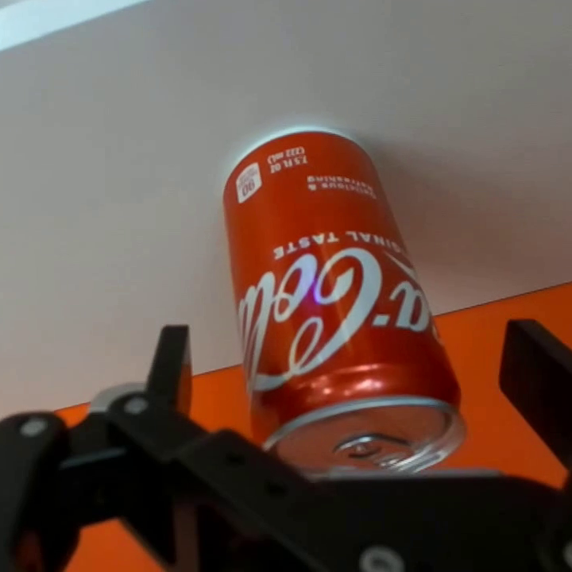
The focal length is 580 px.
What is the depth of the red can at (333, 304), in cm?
16.4
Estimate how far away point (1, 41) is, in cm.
16.7
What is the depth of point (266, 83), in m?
0.184
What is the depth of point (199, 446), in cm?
9.3
